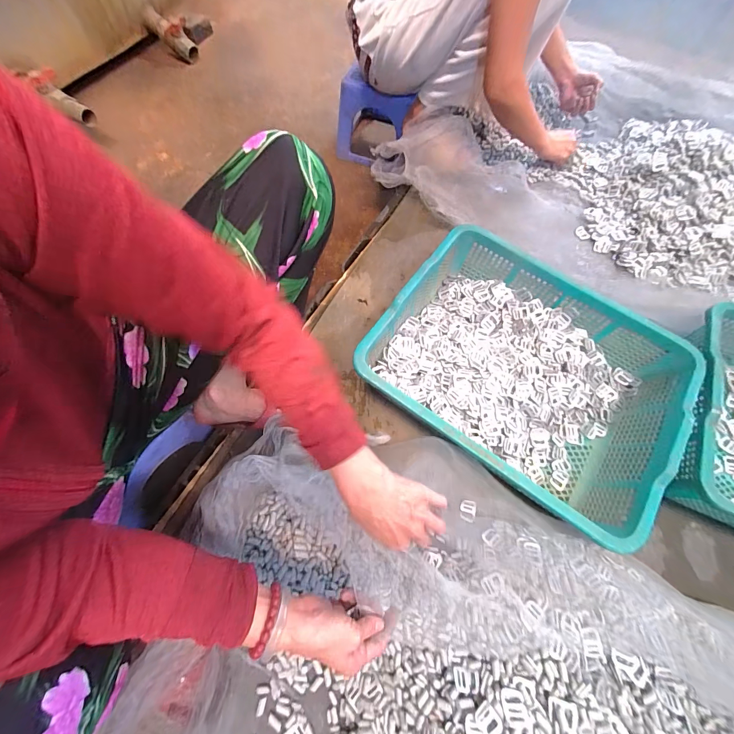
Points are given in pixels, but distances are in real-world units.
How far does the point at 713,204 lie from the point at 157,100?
1.668 meters

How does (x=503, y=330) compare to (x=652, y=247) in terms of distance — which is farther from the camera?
(x=652, y=247)

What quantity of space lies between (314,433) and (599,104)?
1372 mm

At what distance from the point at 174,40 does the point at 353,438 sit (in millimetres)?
1648

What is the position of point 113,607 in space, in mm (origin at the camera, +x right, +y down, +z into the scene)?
(-215, 204, 279)

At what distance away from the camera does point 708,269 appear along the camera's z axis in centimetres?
77.0

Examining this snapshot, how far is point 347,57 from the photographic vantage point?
4.526 ft

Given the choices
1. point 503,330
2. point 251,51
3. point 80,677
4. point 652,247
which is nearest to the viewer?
point 80,677

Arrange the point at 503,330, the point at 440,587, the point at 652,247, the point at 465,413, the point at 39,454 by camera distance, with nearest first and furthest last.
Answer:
the point at 39,454 < the point at 440,587 < the point at 465,413 < the point at 503,330 < the point at 652,247

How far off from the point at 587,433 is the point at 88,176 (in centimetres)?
74.0

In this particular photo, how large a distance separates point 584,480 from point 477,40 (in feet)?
2.903

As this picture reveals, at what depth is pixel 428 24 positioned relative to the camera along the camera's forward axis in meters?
0.684

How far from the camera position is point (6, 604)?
0.224 m

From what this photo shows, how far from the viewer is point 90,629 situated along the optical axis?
10.65 inches

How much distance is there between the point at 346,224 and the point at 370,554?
824 mm

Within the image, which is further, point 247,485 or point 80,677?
point 247,485

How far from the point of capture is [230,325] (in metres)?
0.274

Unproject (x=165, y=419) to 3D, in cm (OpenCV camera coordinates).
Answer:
(-27.2, 7.0, 44.5)

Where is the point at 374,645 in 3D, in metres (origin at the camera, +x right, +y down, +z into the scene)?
(0.008, 0.313, 0.370)

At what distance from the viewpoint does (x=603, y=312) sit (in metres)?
0.606

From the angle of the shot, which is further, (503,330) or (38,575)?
(503,330)

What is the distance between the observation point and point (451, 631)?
1.510ft

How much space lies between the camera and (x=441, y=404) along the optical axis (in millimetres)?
573
